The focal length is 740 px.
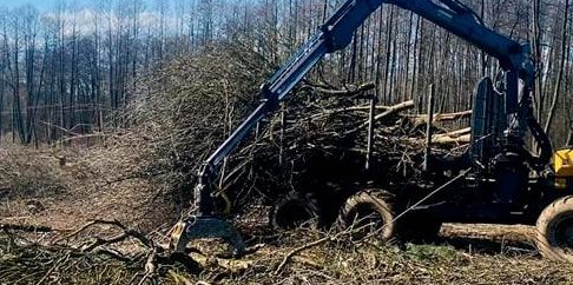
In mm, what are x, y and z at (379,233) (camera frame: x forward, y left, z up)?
(9810, -1179, -1177)

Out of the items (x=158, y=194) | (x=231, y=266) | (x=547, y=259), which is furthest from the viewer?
(x=158, y=194)

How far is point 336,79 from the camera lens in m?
12.1

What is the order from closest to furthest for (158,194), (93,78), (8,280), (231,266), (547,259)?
(8,280), (231,266), (547,259), (158,194), (93,78)

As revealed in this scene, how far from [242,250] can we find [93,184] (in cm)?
459

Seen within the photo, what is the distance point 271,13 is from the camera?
107 feet

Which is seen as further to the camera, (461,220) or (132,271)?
(461,220)

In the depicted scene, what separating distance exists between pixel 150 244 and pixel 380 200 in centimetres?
375

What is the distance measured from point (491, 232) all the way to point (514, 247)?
1776 mm

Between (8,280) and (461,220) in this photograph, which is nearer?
(8,280)

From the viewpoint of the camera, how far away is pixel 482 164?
32.7 ft

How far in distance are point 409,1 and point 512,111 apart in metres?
1.98

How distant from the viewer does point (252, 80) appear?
11.3 metres

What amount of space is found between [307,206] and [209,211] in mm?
2131

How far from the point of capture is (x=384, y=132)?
11058mm

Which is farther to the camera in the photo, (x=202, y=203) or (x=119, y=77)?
(x=119, y=77)

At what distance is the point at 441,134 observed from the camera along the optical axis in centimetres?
1149

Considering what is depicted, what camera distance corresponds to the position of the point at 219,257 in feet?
27.6

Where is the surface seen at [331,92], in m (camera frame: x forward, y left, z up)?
(11.26, -0.67, 0.76)

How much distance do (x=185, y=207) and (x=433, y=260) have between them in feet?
12.8

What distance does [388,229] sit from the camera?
9853 mm

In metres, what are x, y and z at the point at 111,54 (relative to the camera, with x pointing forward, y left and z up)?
(48.71, 11.76, 5.90)

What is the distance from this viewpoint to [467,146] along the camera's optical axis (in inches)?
418
